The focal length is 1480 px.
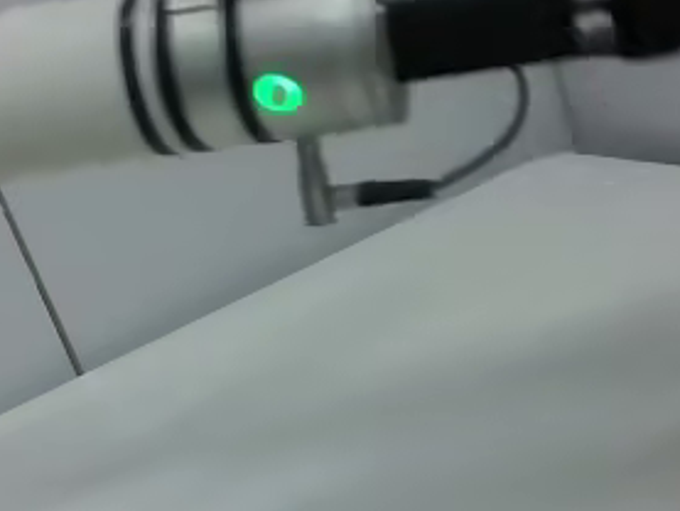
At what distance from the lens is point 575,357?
646mm

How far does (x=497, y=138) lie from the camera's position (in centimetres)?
99.8

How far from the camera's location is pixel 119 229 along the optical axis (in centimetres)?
88.5

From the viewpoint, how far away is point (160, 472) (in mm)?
685

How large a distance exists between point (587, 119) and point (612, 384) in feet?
1.29

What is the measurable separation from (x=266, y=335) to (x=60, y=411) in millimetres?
122

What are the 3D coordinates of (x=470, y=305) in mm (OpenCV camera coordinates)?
(66, 26, 756)

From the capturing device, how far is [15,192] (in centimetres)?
85.6

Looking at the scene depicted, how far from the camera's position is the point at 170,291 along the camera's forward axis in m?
0.91

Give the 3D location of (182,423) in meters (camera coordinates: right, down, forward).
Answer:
(-0.078, 0.084, 0.736)

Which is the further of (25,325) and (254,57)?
(25,325)

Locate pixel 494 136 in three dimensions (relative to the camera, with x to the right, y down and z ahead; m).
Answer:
(0.103, -0.079, 0.994)

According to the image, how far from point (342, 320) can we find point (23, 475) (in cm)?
18.6

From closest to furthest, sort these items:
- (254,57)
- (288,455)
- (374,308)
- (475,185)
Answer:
(254,57) < (288,455) < (374,308) < (475,185)

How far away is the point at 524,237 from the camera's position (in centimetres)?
83.1

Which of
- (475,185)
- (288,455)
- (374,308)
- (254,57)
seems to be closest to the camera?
(254,57)

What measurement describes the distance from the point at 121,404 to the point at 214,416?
0.281 feet

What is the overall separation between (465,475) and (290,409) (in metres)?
0.15

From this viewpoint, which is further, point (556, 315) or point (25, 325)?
point (25, 325)

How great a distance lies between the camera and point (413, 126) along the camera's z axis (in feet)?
3.16

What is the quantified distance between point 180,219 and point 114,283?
2.20 inches

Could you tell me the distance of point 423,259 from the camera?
2.809 feet
